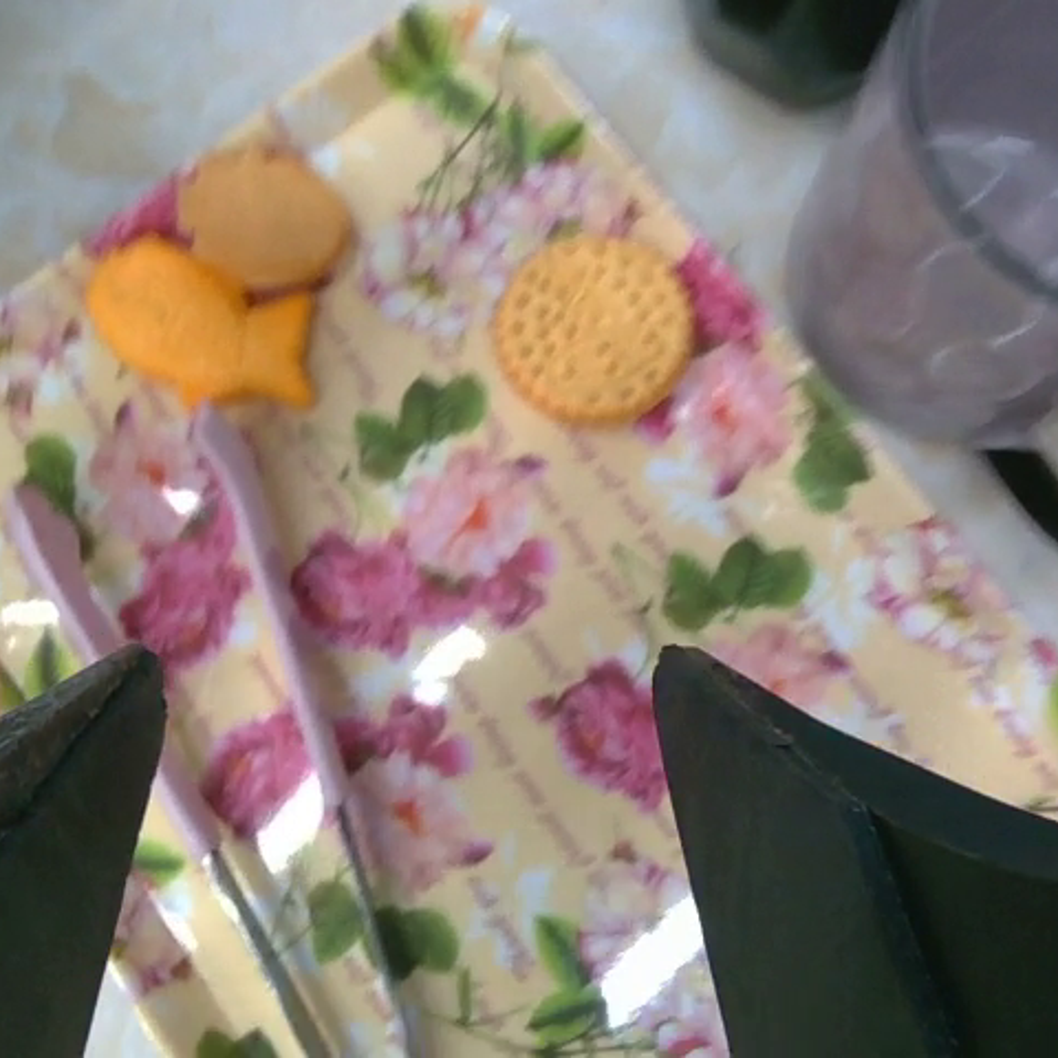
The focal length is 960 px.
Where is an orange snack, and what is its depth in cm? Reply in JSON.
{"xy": [221, 347], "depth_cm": 23.1}
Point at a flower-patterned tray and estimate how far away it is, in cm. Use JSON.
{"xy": [519, 549], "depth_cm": 23.2}
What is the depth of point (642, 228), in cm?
23.7
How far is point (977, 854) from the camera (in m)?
0.07
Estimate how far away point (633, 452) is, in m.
0.23
